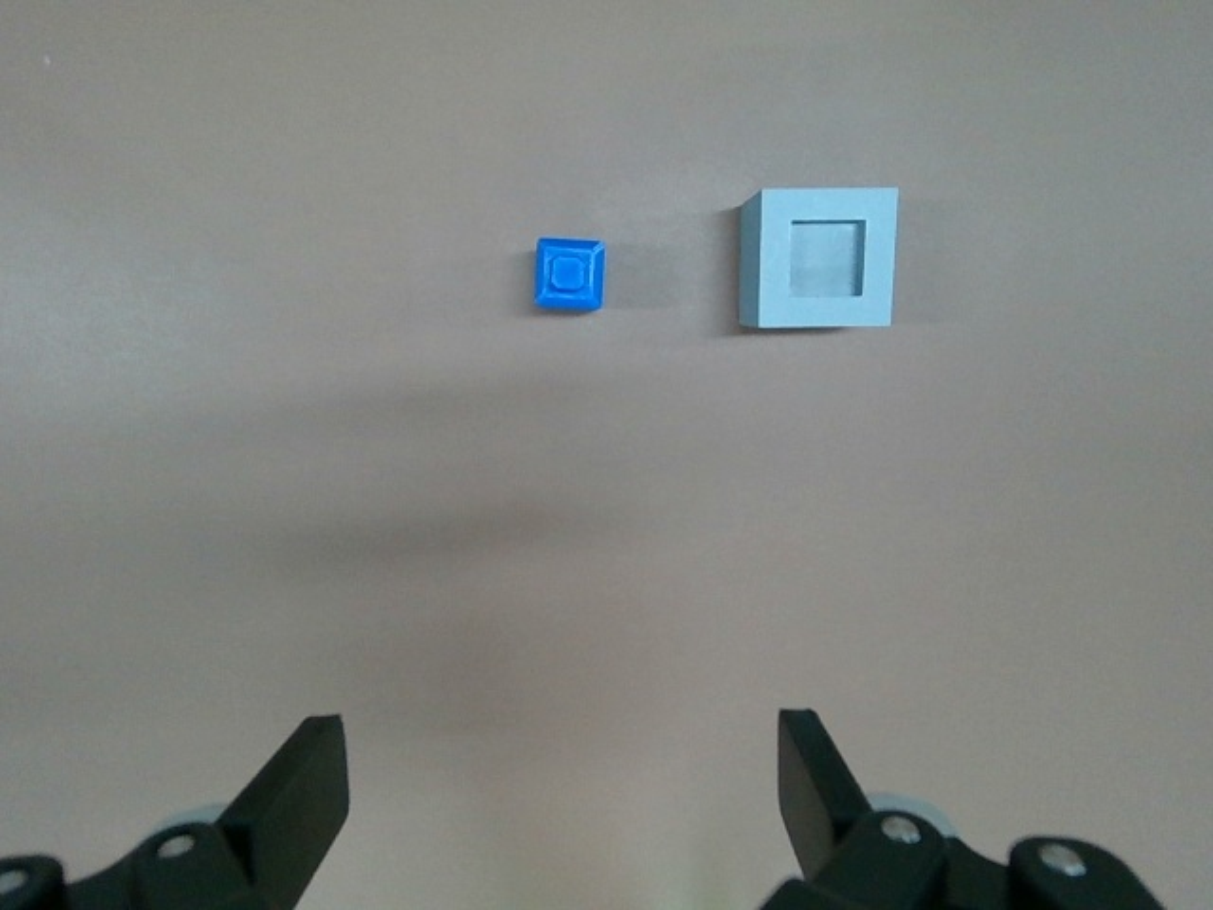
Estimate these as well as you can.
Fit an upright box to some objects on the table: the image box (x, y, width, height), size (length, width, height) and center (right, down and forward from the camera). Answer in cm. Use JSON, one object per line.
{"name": "light blue square block", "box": [739, 188, 159, 140], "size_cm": [9.7, 8.8, 7.8], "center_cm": [14.4, -13.8, 52.3]}

